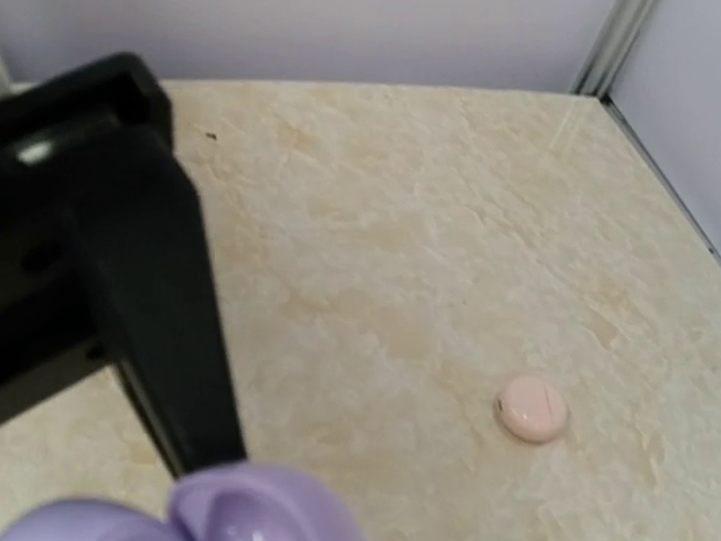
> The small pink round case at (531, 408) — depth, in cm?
46.3
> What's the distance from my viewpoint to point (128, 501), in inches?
14.7
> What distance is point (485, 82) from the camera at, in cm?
83.9
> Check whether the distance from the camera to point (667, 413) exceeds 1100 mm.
no
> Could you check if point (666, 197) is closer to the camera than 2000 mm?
yes
